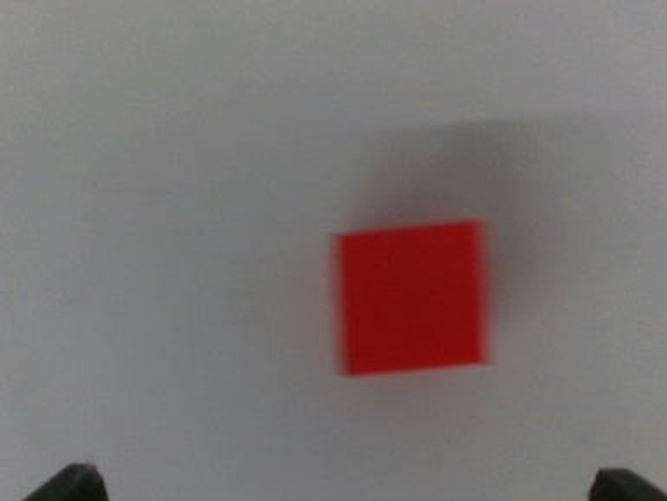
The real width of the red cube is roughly 5 centimetres.
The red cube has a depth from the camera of 25 centimetres.
